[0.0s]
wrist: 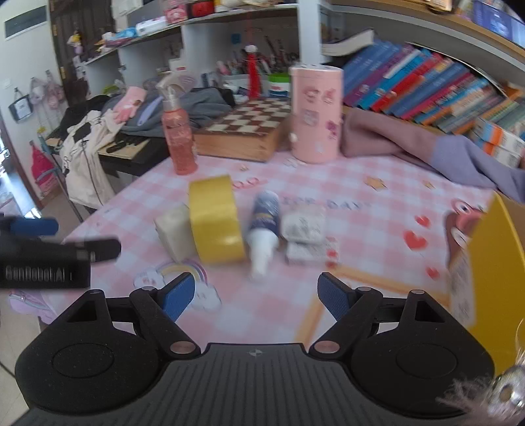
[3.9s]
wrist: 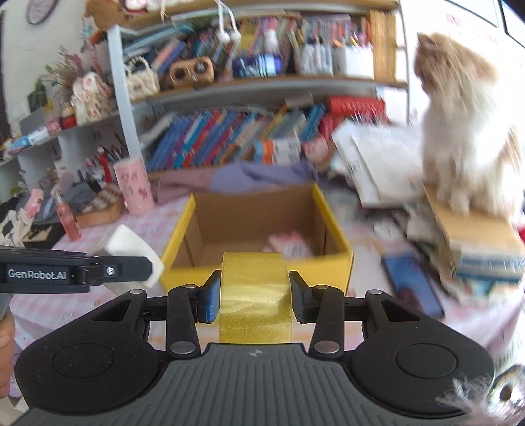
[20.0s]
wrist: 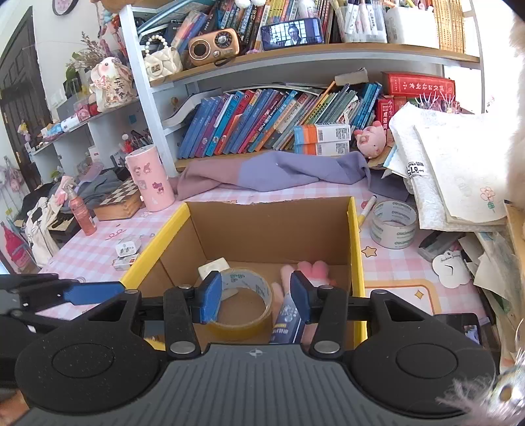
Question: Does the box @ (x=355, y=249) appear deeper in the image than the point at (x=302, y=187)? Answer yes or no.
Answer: No

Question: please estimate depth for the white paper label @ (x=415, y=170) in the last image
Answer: 13.4 in

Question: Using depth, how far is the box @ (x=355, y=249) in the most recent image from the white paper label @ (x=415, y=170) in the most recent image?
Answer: 9.5 in

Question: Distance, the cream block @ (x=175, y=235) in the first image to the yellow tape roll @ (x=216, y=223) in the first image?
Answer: 2.2 in

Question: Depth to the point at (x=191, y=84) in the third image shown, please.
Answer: 32.5 in

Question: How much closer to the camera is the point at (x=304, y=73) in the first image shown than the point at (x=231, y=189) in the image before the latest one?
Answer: 15.9 in

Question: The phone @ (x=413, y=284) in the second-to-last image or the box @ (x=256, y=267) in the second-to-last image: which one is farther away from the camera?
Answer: The phone

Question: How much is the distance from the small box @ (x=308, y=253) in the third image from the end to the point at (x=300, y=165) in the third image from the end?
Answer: 8.1 in

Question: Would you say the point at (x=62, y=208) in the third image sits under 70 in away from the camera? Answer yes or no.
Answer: Yes

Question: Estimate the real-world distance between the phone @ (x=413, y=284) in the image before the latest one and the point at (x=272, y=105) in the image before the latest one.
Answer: 30.0 in

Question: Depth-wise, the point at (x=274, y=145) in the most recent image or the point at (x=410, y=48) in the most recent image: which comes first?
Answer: The point at (x=410, y=48) in the most recent image

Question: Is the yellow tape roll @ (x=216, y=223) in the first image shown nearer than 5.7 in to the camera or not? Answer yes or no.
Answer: No

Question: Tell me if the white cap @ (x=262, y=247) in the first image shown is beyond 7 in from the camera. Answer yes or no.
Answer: Yes

